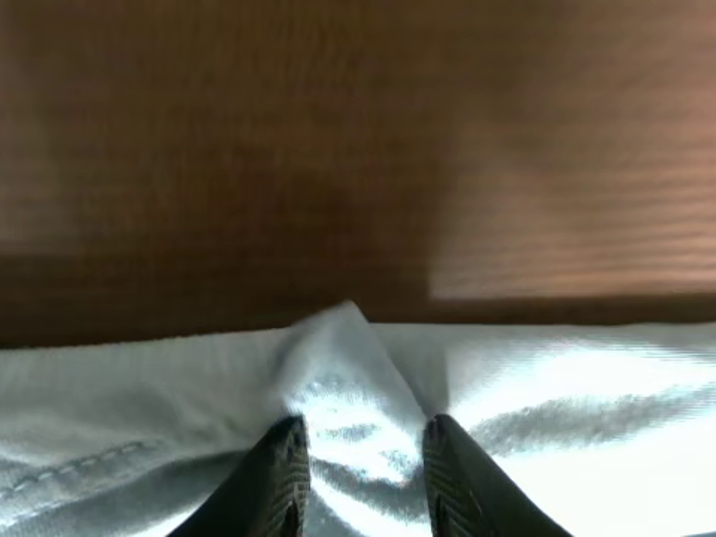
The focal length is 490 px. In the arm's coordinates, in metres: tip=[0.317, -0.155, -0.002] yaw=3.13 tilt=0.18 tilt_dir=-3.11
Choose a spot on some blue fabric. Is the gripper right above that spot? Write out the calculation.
Blue fabric: pixel (601, 418)
Where the gripper would land: (361, 439)
Error right in the image: about 0.053 m
Error up in the image: about -0.003 m
Image right, in the arm's axes = (cos(yaw), sin(yaw)) = (cos(3.13), sin(3.13)) = (-1.000, 0.012)
Image up, in the arm's axes = (-sin(yaw), cos(yaw)) = (-0.012, -1.000)
Move = error right * image right + error up * image up = 0.053 * (-1.000, 0.012) + (-0.003) * (-0.012, -1.000) = (-0.053, 0.004) m
New position = tip + move = (0.317, -0.155) + (-0.053, 0.004) = (0.264, -0.151) m
Length of the move = sqrt((-0.053)^2 + 0.004^2) = 0.053 m
Lined up (within 0.02 m)? 0.053 >= 0.02, so no
